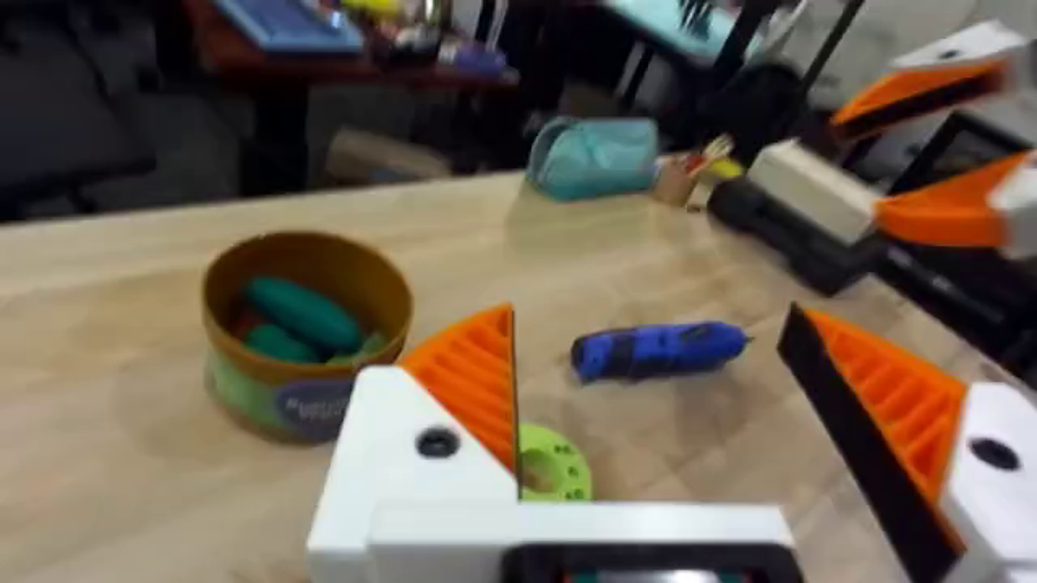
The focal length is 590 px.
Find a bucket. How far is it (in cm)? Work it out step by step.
Location: (305, 331)
Endpoints: (307, 232), (307, 439)
Apparent size = 439 - 232 = 207 px
True size ≈ 15.3 cm
Distance from the camera = focal length * true size / apparent size = 590 * 15.3 / 207 = 43.6 cm
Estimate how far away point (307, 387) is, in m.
0.367
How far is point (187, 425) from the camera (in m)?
0.400
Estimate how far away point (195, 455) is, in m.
0.386
